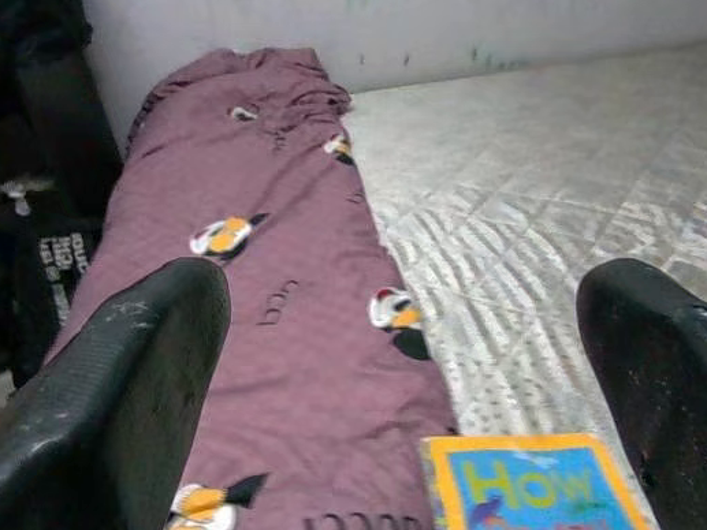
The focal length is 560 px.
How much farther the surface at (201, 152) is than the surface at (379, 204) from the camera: 0.155 m.
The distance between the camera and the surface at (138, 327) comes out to 0.071 m.
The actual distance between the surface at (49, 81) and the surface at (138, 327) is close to 1.169 m.
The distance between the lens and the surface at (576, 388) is 0.543 m.
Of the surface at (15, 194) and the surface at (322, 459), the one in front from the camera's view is the surface at (322, 459).
